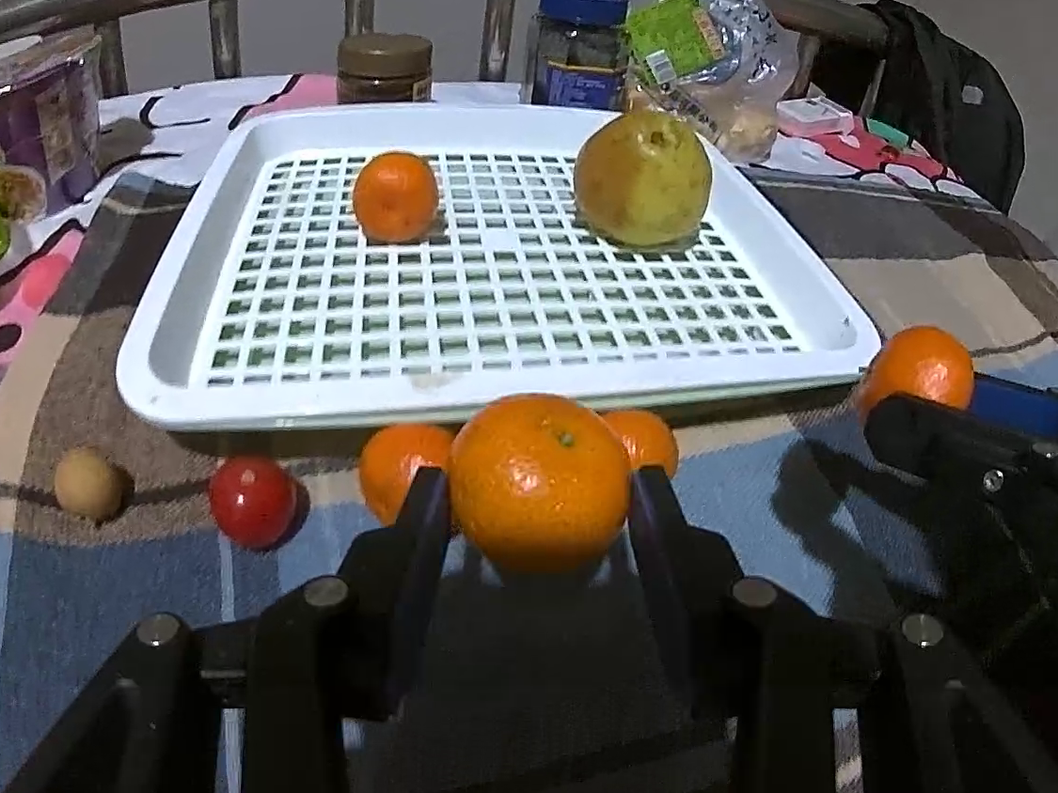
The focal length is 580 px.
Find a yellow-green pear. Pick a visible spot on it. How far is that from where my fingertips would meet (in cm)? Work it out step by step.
Where the fingertips would meet: pixel (536, 483), depth: about 13.1 cm
Yellow-green pear: pixel (642, 176), depth: about 26.1 cm
Forward = object depth - fingertip depth = 26.1 - 13.1 = 13.0 cm
Right of the fingertips: about 4.9 cm
Down from the fingertips: about -10.8 cm
Straight-line distance = sqrt(forward^2 + right^2 + down^2) = sqrt(13.0^2 + 4.9^2 + (-10.8)^2) = 17.6 cm
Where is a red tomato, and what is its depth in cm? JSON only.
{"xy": [253, 499], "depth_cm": 15.4}
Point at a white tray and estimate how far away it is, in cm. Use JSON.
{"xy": [169, 334], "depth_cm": 19.2}
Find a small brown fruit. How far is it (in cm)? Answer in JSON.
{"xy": [90, 484], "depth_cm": 14.8}
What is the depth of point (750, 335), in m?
0.267
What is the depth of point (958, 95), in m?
0.616
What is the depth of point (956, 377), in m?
0.123
